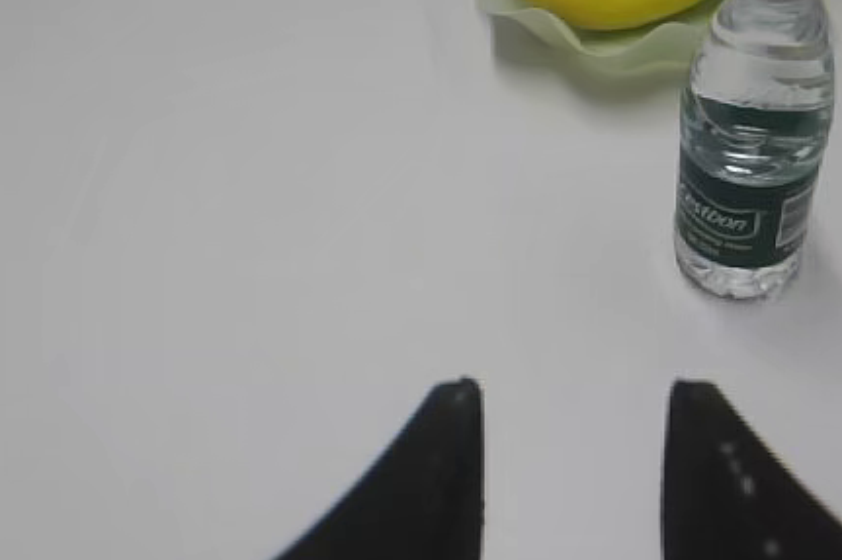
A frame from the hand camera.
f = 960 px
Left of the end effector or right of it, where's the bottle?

right

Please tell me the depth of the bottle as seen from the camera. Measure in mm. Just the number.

357

